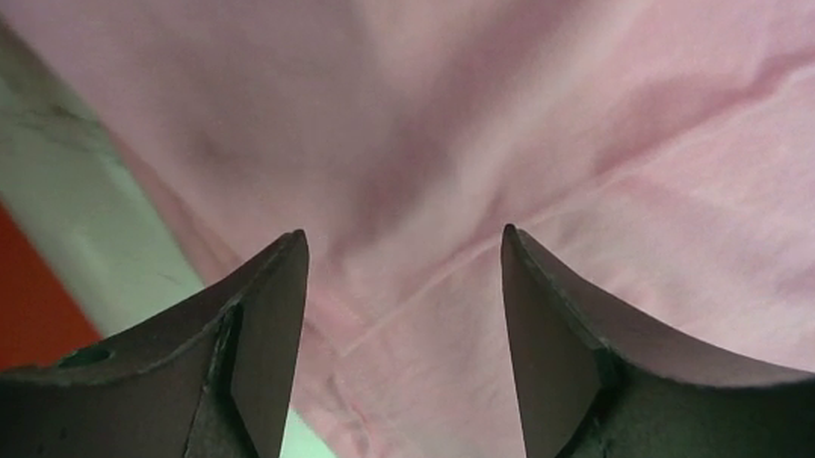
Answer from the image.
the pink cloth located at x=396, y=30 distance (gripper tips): 57 millimeters
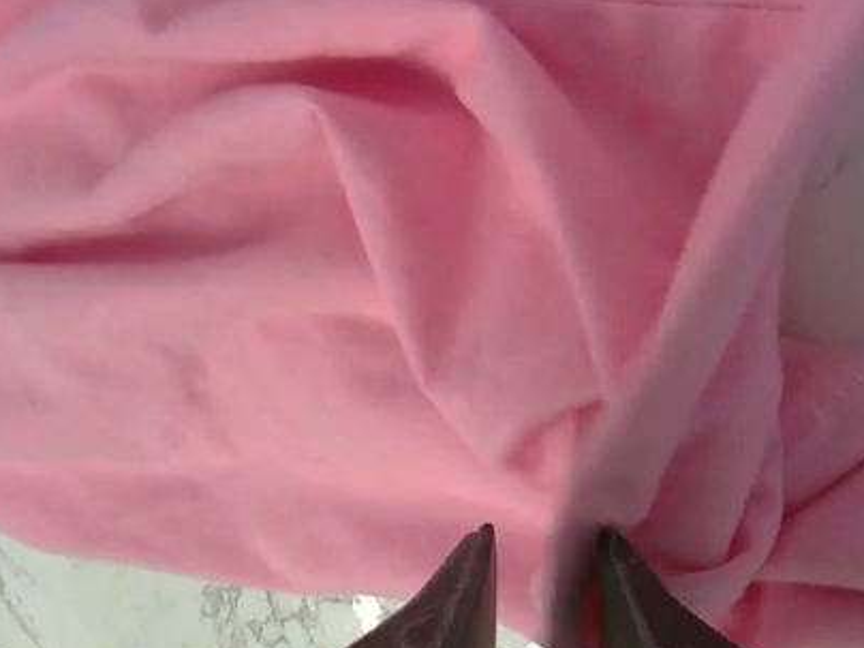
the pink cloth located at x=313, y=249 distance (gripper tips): 90 millimeters
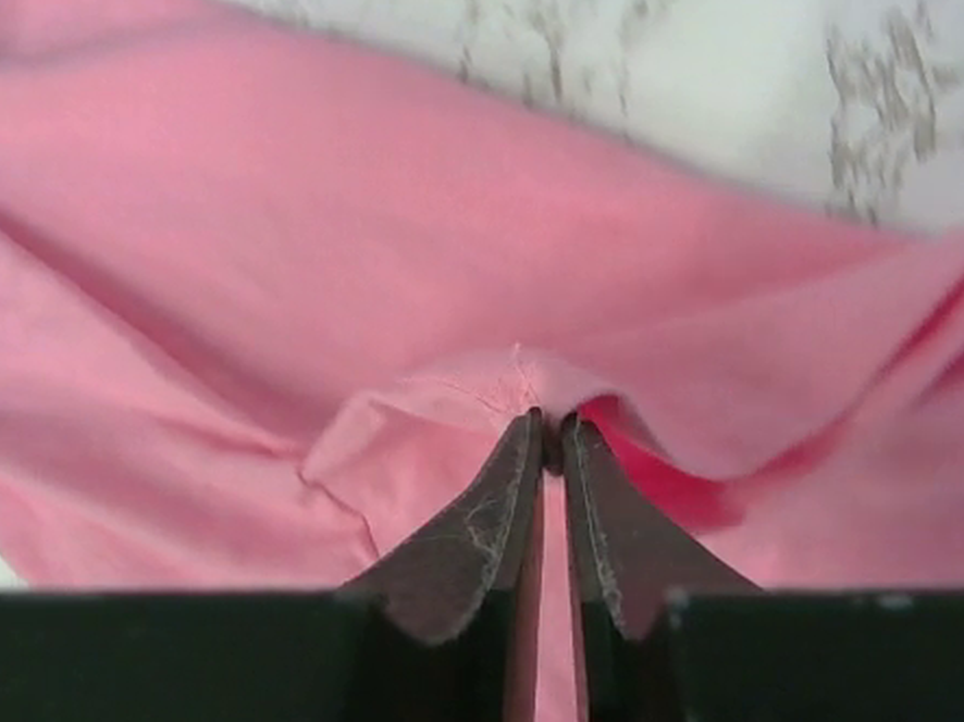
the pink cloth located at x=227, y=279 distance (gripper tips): 148 millimeters
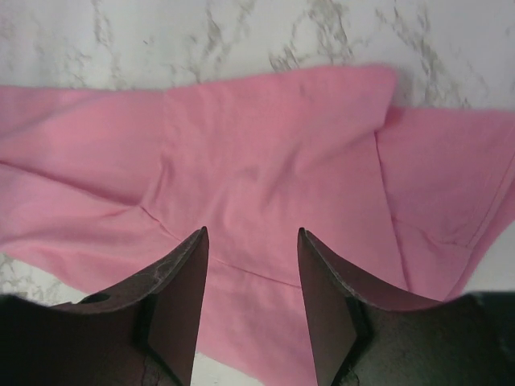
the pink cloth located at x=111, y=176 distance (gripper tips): 226 millimeters
